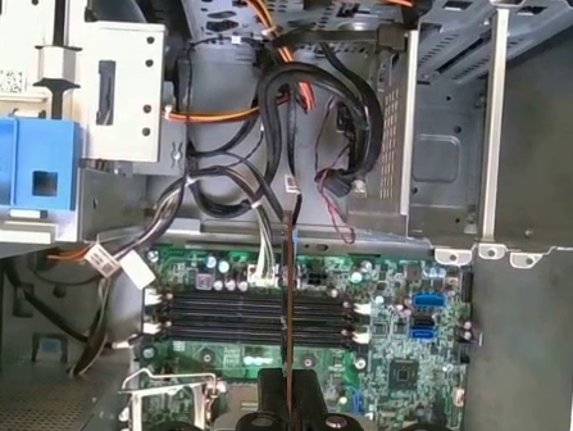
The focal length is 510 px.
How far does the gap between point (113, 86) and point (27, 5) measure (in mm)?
51

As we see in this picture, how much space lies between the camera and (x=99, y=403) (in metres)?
0.30

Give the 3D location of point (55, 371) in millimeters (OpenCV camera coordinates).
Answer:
(-167, 113, 353)

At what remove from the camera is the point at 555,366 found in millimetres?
279

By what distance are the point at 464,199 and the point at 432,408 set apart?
15.9 cm

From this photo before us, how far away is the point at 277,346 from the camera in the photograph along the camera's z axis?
0.37 metres

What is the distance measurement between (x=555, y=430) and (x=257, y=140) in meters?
0.25

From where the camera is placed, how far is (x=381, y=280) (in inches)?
14.80

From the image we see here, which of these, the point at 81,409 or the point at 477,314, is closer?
the point at 81,409

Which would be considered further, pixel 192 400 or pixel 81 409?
pixel 192 400

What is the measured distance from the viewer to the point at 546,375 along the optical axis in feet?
0.94

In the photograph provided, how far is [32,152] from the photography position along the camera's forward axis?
20.7 centimetres

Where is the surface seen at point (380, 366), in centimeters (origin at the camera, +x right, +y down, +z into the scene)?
(6.9, 11.2, 37.8)

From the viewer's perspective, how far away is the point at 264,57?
36.3 centimetres

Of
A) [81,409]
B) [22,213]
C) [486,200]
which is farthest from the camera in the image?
[81,409]

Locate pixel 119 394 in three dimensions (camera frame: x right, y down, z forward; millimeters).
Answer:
(-114, 122, 335)

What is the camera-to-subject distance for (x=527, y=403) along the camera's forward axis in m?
0.31

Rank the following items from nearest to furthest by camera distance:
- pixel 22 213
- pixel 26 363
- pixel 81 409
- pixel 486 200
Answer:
pixel 22 213, pixel 486 200, pixel 81 409, pixel 26 363

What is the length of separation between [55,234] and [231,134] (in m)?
0.17

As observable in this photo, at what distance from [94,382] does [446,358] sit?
0.833ft

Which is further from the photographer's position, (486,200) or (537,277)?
(537,277)

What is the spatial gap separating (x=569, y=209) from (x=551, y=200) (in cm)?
2.6

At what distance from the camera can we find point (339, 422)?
120 mm
